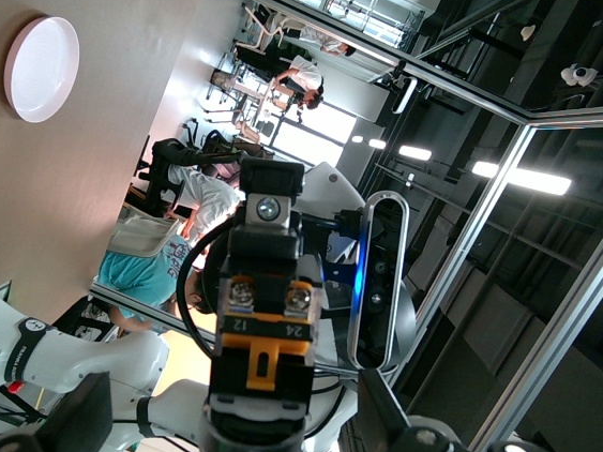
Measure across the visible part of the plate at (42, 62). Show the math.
True size ≈ 17.1 cm
Opposite edges: (28, 121), (54, 17)
Apparent size = √((54 − 28)² + (121 − 17)²) = 107 px
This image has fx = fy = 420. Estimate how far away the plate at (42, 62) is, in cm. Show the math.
Depth = focal length × true size / apparent size = 420 × 17.1 / 107 = 67.1 cm
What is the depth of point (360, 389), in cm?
14.5
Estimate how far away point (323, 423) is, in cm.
47.1
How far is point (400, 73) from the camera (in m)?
1.317
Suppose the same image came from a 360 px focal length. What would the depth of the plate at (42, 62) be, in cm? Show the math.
Depth = focal length × true size / apparent size = 360 × 17.1 / 107 = 57.5 cm
